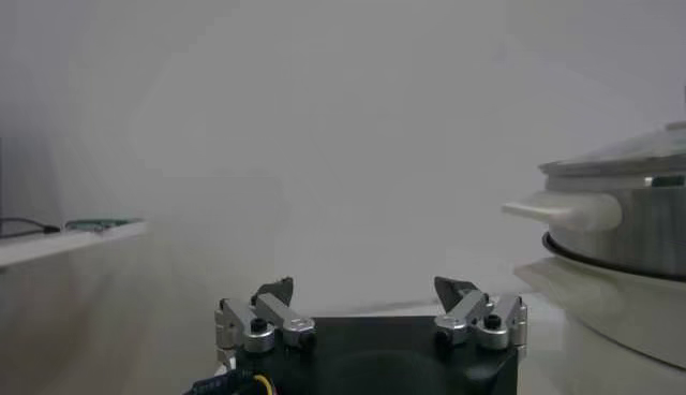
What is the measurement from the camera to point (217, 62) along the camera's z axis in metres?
0.589

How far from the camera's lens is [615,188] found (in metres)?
0.225

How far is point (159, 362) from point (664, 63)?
3.292 ft

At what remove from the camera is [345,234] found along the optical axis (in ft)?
1.995

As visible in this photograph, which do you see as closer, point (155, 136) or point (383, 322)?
point (383, 322)

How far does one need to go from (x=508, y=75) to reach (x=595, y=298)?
1.447 feet

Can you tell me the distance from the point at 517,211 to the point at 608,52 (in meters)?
0.473

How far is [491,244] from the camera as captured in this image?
59.8cm

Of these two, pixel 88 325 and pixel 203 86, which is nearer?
pixel 203 86

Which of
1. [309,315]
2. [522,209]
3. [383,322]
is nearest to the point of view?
[383,322]

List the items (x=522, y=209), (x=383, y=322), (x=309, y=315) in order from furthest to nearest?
1. (x=309, y=315)
2. (x=522, y=209)
3. (x=383, y=322)

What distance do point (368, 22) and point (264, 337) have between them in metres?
0.555

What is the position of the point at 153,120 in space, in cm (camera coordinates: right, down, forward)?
(-33.2, -13.8, 60.3)

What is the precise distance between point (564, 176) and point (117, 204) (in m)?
0.675

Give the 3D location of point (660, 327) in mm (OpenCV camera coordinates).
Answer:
(194, 78, 215)

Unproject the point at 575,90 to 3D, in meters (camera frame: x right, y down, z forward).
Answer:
(0.374, -0.180, 0.570)

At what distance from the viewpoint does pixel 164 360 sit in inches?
25.33

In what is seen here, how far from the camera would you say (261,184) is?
606 millimetres

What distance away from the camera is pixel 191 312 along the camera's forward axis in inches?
24.93

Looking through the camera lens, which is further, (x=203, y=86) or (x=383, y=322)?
(x=203, y=86)

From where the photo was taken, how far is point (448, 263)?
0.605 meters

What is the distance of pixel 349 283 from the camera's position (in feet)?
2.020

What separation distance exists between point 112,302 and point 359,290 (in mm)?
453
